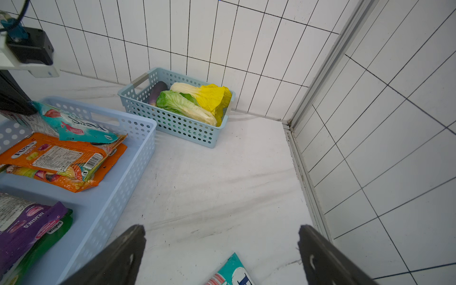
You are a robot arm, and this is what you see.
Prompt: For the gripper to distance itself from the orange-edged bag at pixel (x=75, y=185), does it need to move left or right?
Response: Right.

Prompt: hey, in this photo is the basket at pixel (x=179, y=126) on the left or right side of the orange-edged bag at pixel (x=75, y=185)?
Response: Right.

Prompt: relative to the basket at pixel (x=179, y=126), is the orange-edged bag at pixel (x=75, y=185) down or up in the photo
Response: Down.

